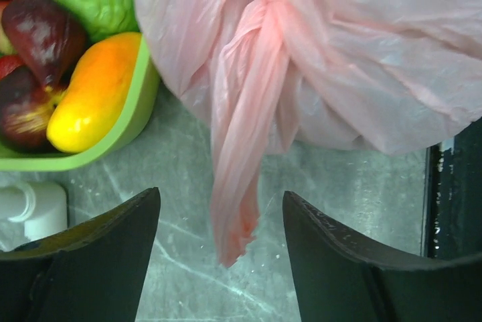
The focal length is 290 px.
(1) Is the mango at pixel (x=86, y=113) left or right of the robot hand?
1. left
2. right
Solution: 1
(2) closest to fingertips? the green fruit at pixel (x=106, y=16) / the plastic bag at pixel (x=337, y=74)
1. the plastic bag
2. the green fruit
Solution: 1
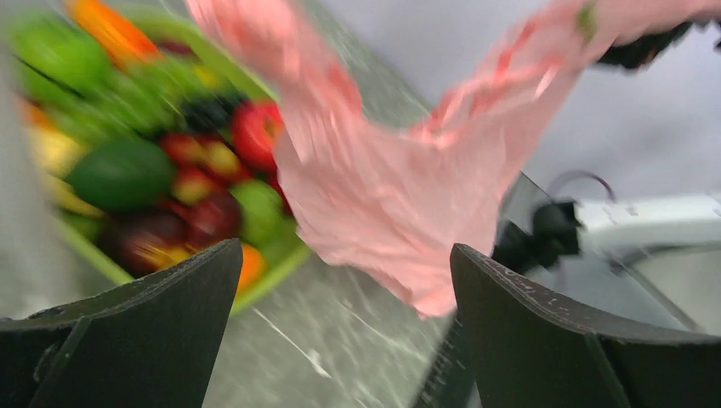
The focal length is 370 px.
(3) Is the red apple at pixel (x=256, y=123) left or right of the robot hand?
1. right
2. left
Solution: 2
